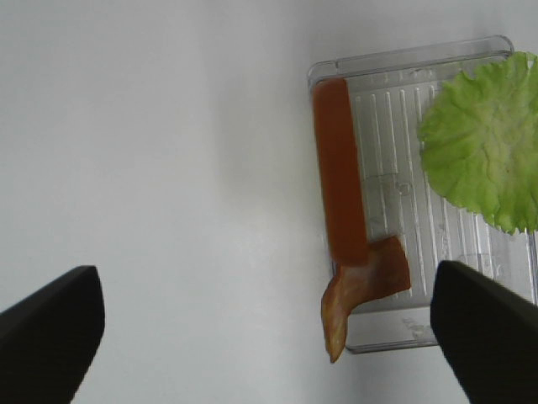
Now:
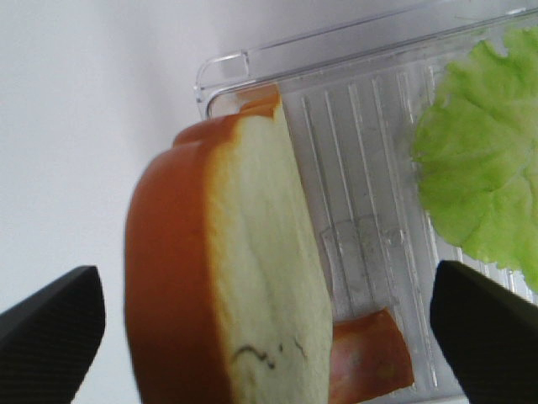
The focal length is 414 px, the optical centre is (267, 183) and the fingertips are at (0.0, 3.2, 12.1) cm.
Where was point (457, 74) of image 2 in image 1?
[447, 89]
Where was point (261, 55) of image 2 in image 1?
[344, 64]
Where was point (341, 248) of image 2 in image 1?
[369, 194]
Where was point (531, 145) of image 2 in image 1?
[486, 129]
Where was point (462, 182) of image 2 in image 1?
[448, 153]
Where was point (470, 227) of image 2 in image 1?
[451, 183]
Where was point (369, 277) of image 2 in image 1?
[386, 214]
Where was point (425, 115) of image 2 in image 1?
[428, 113]
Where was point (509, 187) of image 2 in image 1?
[474, 156]
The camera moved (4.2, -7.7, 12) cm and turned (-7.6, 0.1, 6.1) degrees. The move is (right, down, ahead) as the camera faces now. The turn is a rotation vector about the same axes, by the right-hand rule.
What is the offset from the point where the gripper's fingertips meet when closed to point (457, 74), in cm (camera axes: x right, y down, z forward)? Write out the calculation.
In image 1: (447, 89)
Lens distortion: small
Corrected for the turn = (447, 89) rotated by (7.6, -0.1, -6.1) degrees = (439, 10)
Disparity in y = 10 - 74 = -64 px
Pixels from centre = 10 - 183 = -173 px
Depth = (focal length × move down - pixels from centre × move ahead) / disparity = (414 × (-7.7) - (-173) × 12) / (-64) = (-3187.8 - (-2076)) / (-64) = -1111.8 / (-64) = 17.4 cm
Right of the camera = (x - centre x) × depth / focal length = (457 - 267) × 17.4 / 414 = 8.0 cm
Down from the camera = (y - centre y) × depth / focal length = (74 - 183) × 17.4 / 414 = -4.6 cm
From the fingertips = (right, down, depth) - fingertips = (8.0, -4.6, 17.4) - (0.0, 3.2, 12.1) = (8.0, -7.8, 5.3) cm
If I closed now, would that point be between the fingertips? no
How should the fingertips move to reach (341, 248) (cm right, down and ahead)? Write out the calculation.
In image 1: (369, 194)
Lens distortion: small
Corrected for the turn = (369, 194) rotated by (7.6, -0.1, -6.1) degrees = (367, 128)
Disparity in y = 128 - 248 = -120 px
Pixels from centre = 128 - 183 = -55 px
Depth = (focal length × move down - pixels from centre × move ahead) / disparity = (414 × (-7.7) - (-55) × 12) / (-120) = (-3187.8 - (-660)) / (-120) = -2527.8 / (-120) = 21.1 cm
Right of the camera = (x - centre x) × depth / focal length = (341 - 267) × 21.1 / 414 = 3.8 cm
Down from the camera = (y - centre y) × depth / focal length = (248 - 183) × 21.1 / 414 = 3.3 cm
From the fingertips = (right, down, depth) - fingertips = (3.8, 3.3, 21.1) - (0.0, 3.2, 12.1) = (3.8, 0.1, 9.0) cm
If I closed now, would that point be between the fingertips? no
